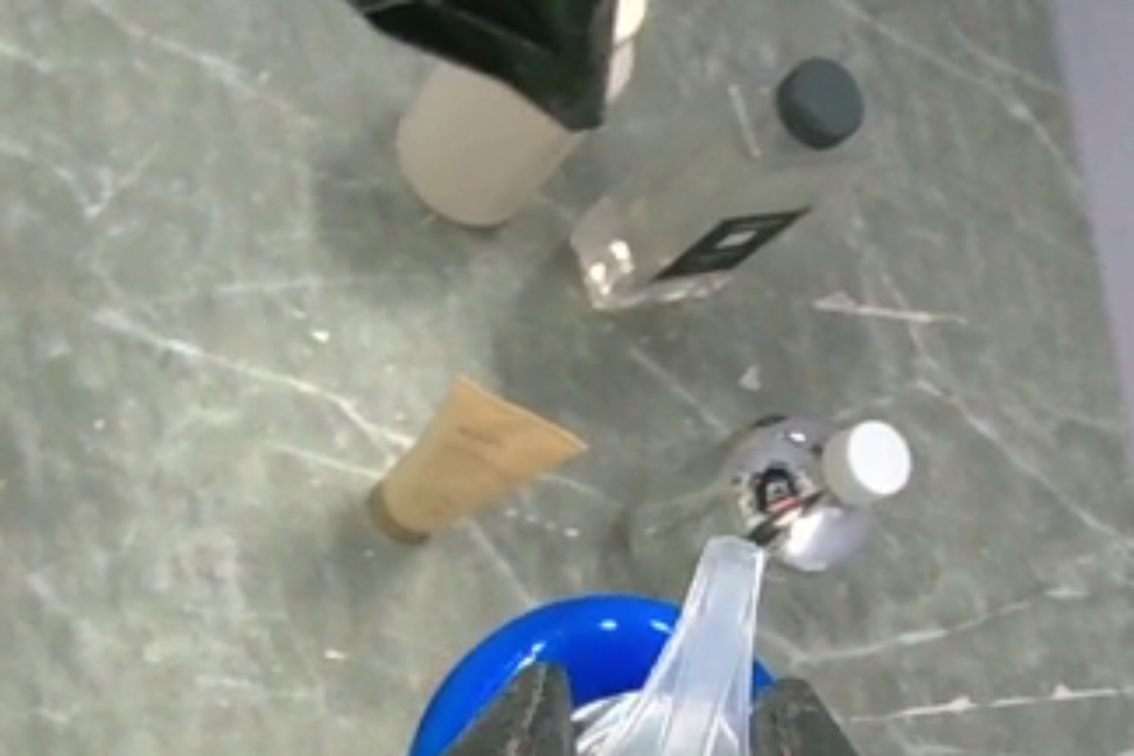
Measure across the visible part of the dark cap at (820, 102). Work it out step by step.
Physical size ≈ 3.5 cm
Edge pixels: (791, 73), (852, 135)
Apparent size = √((852 - 791)² + (135 - 73)²) = 87 px
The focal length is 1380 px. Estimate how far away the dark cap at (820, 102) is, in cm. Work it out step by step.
Depth = focal length · physical size / apparent size = 1380 · 3.5 / 87 = 55.5 cm
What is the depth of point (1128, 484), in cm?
84.1
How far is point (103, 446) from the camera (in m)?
0.559
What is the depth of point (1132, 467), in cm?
84.8
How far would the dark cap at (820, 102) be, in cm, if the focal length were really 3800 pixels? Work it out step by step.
Depth = focal length · physical size / apparent size = 3800 · 3.5 / 87 = 152.9 cm
